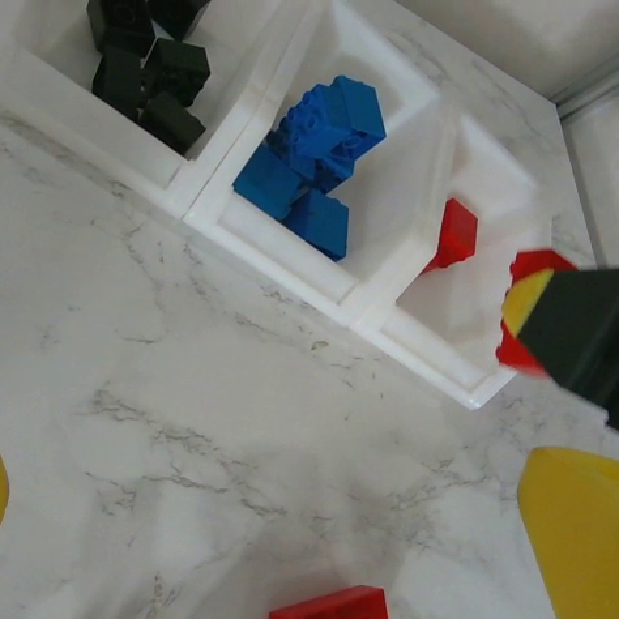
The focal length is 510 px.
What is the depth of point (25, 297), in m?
0.248
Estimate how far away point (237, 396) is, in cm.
29.2
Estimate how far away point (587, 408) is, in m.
0.488
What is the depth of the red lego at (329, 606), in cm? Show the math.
Actual span ≈ 5.4 cm
Edge pixels: (286, 606), (385, 606)
Span in pixels = 385 - 286 = 99 px
Depth = focal length × actual span / span in pixels = 510 × 5.4 / 99 = 27.8 cm
